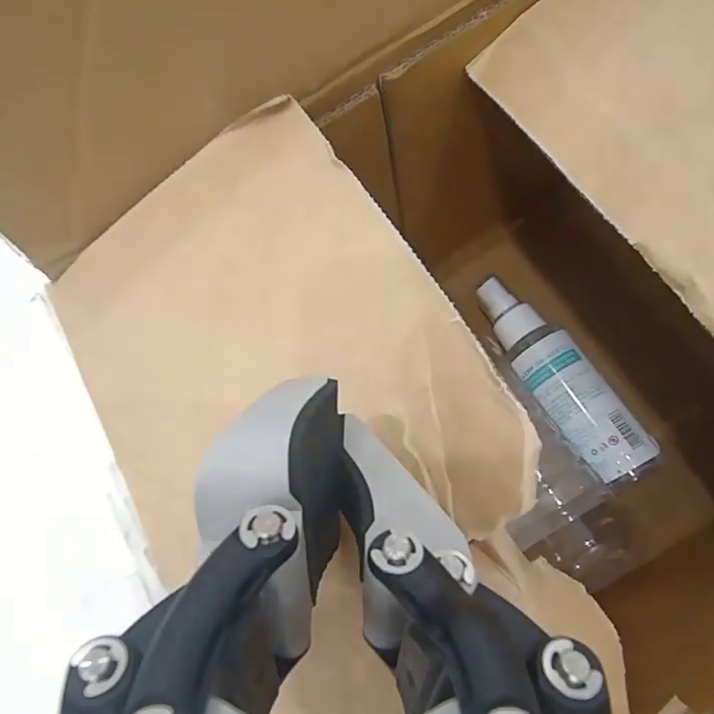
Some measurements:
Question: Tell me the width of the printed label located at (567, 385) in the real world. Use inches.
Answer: 1.4 inches

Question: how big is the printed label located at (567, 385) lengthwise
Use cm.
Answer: 8.3 centimetres

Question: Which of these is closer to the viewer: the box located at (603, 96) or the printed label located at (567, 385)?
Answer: the box

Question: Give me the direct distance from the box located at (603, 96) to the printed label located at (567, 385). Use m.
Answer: 0.140 metres

